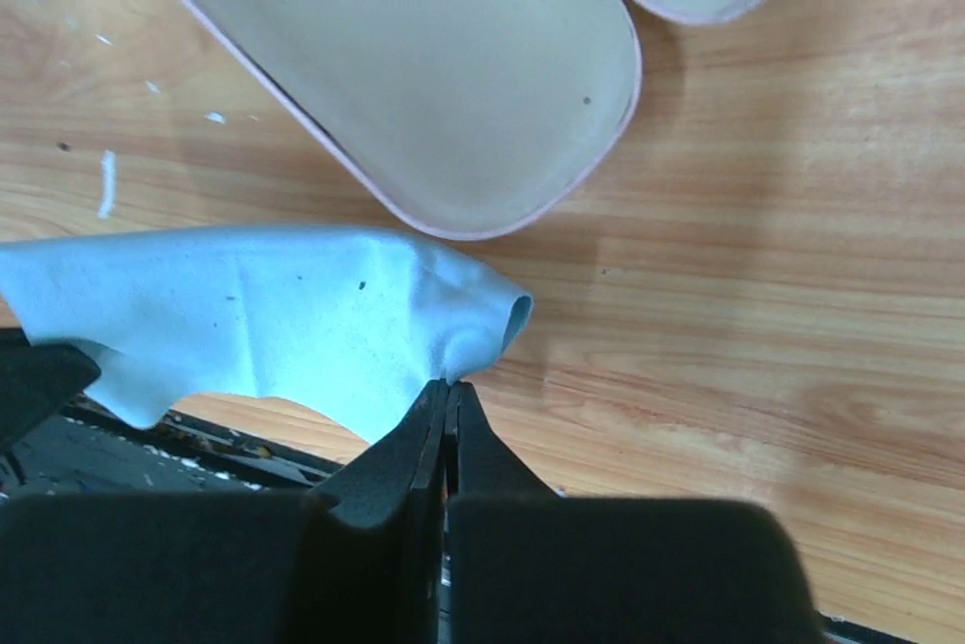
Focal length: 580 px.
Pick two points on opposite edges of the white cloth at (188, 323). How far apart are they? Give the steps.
Physical span ≈ 11.8 cm
Edges: (15, 313), (509, 342)
Apparent span = √((509 - 15)² + (342 - 313)²) = 495 px
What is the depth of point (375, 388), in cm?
16.5
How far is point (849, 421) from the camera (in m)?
0.140
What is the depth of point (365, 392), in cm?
16.7
